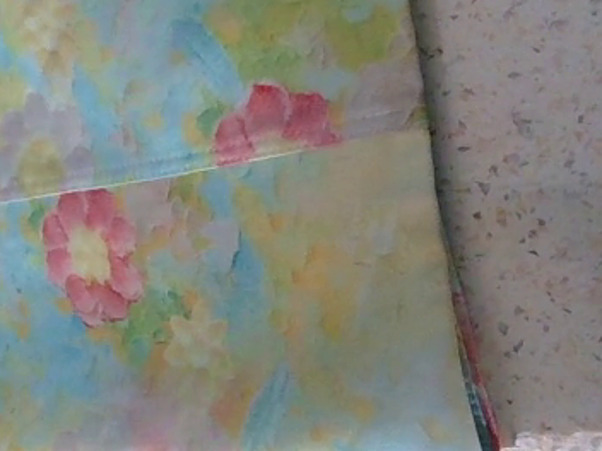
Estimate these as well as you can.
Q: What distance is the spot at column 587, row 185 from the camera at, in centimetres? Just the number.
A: 14.8
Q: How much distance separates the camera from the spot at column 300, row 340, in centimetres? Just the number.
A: 19.3
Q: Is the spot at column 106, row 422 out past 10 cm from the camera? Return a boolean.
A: True
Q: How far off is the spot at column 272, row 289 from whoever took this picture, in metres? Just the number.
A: 0.195
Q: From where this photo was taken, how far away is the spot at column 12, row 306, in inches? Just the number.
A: 10.1
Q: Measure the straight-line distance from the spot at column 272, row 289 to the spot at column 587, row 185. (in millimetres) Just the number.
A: 90
